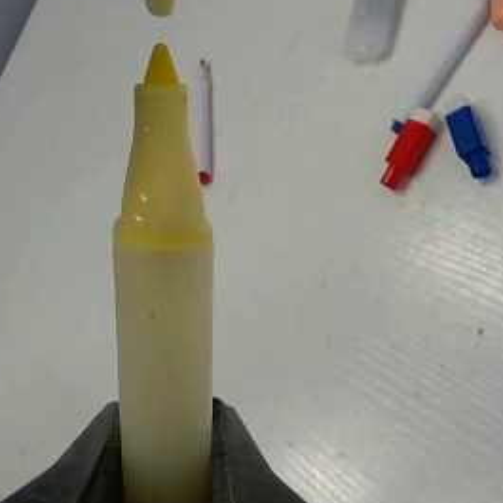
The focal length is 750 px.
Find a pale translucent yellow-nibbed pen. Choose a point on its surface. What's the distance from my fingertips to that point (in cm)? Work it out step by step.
Where the fingertips would meet: at (170, 423), depth ≈ 14.9 cm
Pale translucent yellow-nibbed pen: at (164, 234), depth ≈ 10.0 cm
Ahead = object depth - fingertip depth = 10.0 - 14.9 = -4.9 cm
Right of the fingertips ≈ 0.1 cm
Down from the fingertips ≈ -3.1 cm
Distance = √(ahead² + right² + down²) = √((-4.9)² + 0.1² + (-3.1)²) = 5.8 cm
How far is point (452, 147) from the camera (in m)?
0.359
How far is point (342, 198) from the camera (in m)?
0.395
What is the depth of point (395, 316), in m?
0.360
